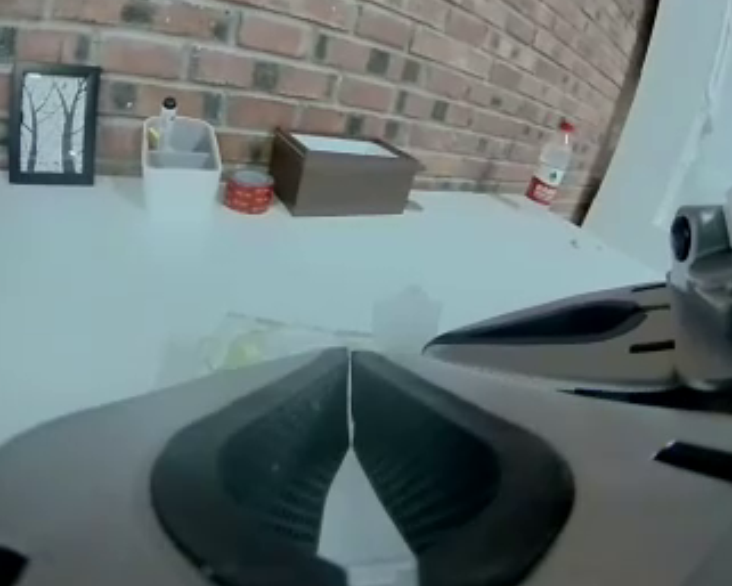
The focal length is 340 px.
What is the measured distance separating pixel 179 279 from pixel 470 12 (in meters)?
0.667

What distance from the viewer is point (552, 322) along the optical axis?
157 mm

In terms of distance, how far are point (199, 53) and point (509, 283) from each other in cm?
52.3

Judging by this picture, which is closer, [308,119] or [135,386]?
[135,386]

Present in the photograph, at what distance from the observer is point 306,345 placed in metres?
0.200

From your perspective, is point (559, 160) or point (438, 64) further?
point (559, 160)

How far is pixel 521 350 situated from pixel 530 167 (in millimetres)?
966

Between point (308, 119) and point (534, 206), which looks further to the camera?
point (534, 206)

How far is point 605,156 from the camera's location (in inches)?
46.55

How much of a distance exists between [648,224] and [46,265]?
1.516m

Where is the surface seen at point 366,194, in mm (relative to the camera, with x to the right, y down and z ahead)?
(1, -141, 485)

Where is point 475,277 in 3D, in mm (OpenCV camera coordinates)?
(145, -17, 455)

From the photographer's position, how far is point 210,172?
1.160ft

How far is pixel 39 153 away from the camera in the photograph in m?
0.294

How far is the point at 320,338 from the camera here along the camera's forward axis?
210 millimetres

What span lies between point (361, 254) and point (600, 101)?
1.130 metres

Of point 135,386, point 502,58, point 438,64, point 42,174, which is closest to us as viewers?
point 135,386

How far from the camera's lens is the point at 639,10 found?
2.559 feet

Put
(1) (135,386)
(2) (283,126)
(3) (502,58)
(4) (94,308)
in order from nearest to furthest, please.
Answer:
(1) (135,386)
(4) (94,308)
(2) (283,126)
(3) (502,58)

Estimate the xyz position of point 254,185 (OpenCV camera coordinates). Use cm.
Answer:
(-14.1, -13.0, 40.3)

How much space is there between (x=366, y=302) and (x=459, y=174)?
535 millimetres

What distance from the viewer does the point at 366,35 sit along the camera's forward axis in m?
0.436

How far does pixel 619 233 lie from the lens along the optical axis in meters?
1.123
